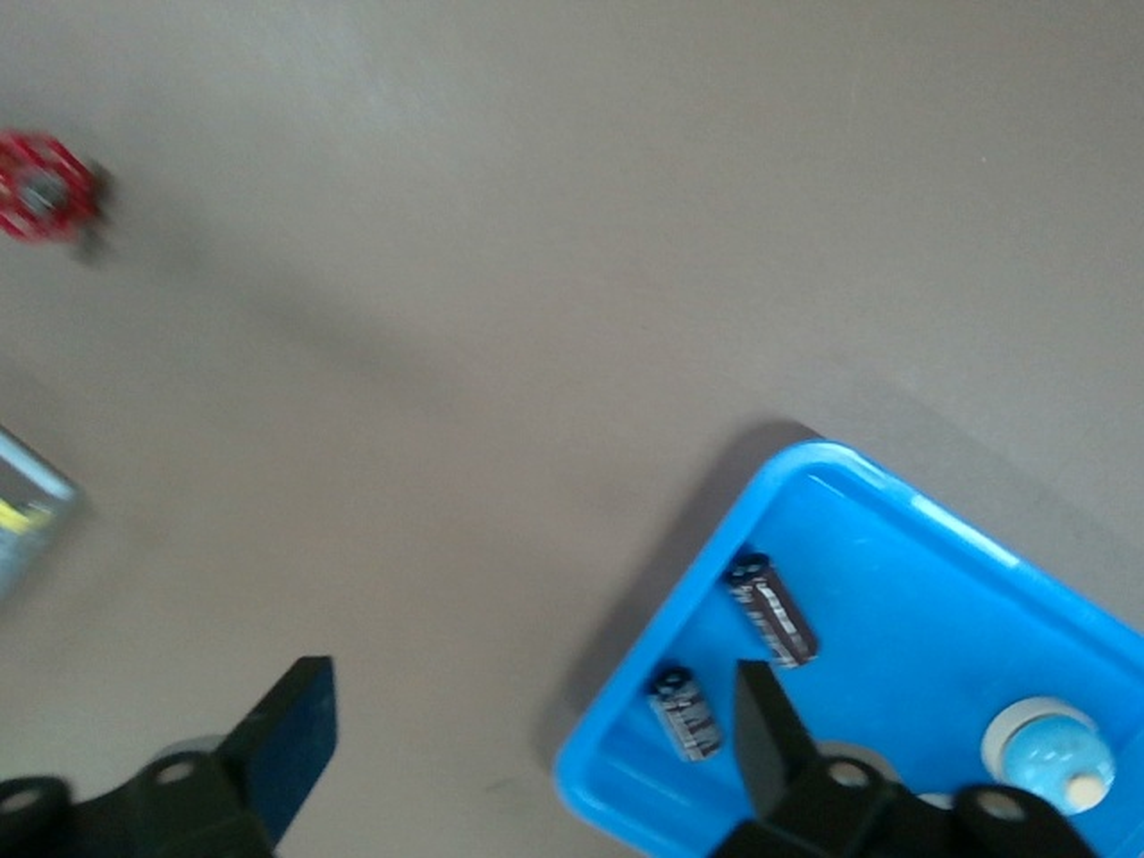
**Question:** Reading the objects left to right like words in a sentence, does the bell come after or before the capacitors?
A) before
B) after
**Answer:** B) after

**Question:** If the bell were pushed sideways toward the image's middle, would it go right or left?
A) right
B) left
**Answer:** B) left

